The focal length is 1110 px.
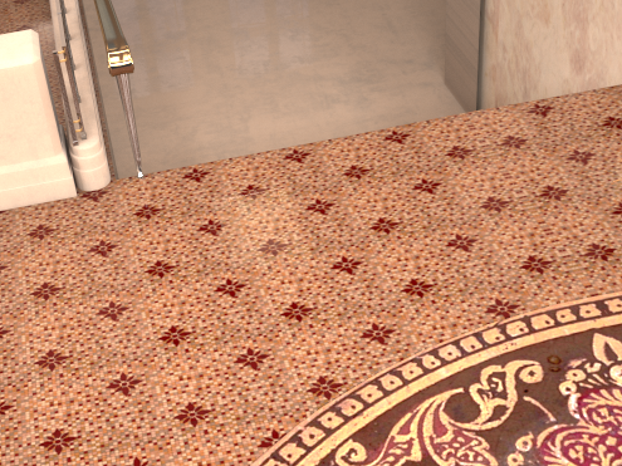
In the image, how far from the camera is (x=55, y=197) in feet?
19.7

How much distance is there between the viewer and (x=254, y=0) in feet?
51.5

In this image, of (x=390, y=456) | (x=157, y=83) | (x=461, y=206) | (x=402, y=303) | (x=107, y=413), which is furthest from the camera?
(x=157, y=83)

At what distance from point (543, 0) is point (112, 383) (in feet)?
22.3

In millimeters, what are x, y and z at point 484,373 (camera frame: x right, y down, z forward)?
(721, 589, 4650)

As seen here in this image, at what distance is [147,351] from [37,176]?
151 centimetres

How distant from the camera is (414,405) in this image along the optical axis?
14.8 ft

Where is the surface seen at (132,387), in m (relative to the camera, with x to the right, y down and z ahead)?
(-0.77, 0.66, 4.70)

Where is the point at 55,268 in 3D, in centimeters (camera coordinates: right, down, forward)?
(-128, 17, 548)

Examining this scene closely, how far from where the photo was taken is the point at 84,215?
5.87m

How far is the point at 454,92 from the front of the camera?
42.5 feet

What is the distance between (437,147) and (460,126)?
259 mm

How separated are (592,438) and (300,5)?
11844 mm

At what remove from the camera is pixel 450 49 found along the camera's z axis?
1283cm

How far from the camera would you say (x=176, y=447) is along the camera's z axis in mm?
4375

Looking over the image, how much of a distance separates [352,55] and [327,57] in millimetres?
308

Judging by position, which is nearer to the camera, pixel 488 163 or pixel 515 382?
pixel 515 382

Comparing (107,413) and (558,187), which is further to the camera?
(558,187)

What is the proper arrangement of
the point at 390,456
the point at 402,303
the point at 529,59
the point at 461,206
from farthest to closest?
the point at 529,59
the point at 461,206
the point at 402,303
the point at 390,456

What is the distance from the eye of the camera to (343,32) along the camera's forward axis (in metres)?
14.6

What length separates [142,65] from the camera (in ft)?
46.9

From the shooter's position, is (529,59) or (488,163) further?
(529,59)

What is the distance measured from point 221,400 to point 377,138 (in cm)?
222
